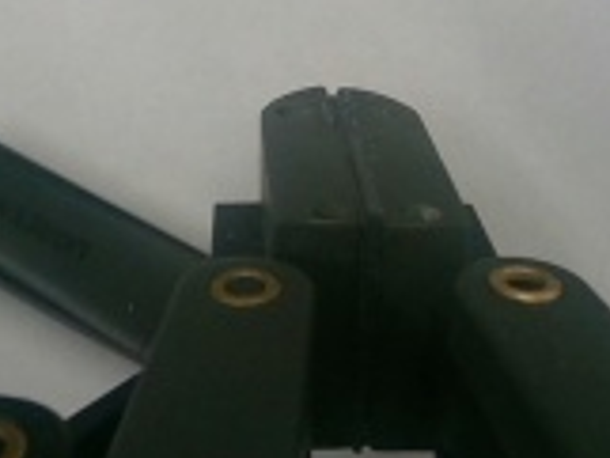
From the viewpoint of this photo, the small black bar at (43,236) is 11.0 centimeters away.
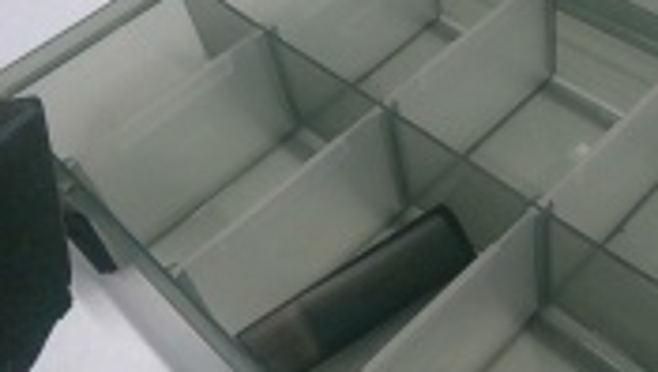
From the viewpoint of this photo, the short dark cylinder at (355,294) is 19.4 centimeters away.
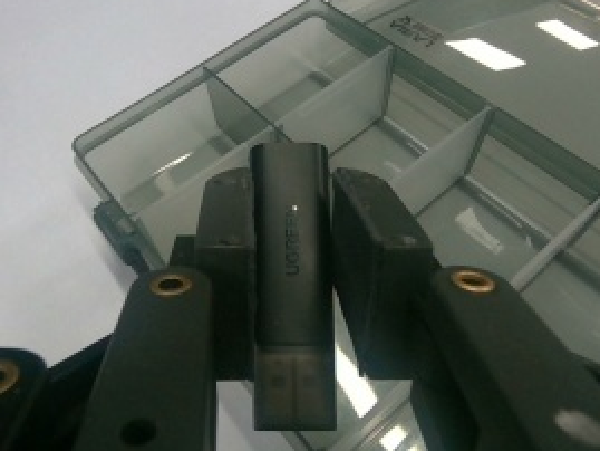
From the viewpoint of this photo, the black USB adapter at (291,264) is 9.6 centimeters away.
